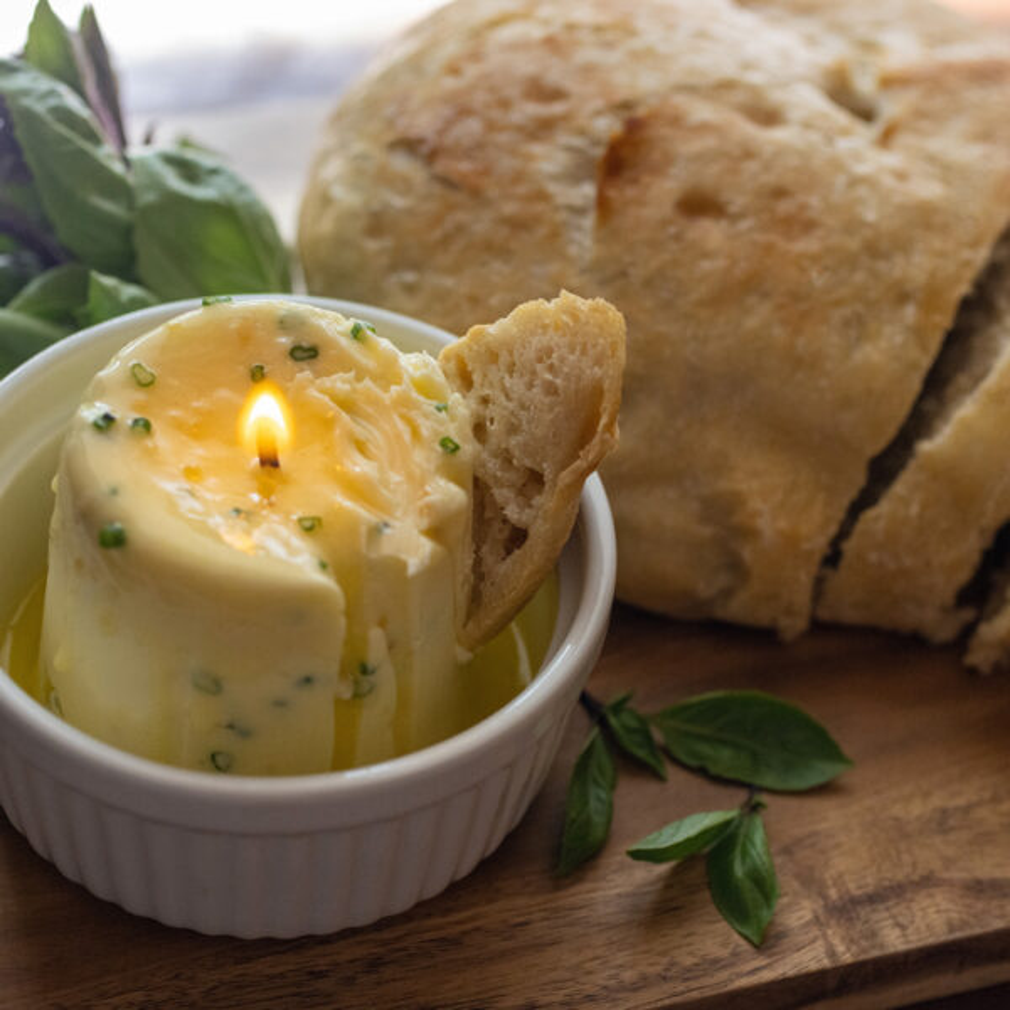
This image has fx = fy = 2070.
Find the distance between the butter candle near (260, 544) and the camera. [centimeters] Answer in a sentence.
From where the picture was taken, the butter candle near (260, 544) is about 27.2 cm away.
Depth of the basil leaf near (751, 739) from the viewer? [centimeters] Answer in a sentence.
From the lens, the basil leaf near (751, 739) is about 34.6 cm away.
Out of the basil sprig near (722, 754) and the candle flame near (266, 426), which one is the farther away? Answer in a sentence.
For the basil sprig near (722, 754) versus the candle flame near (266, 426), the deeper object is the basil sprig.
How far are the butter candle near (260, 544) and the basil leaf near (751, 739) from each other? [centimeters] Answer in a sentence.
The distance separating the butter candle near (260, 544) and the basil leaf near (751, 739) is roughly 11.0 cm.
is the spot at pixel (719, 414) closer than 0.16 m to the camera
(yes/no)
No
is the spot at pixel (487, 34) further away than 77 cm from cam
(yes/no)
No
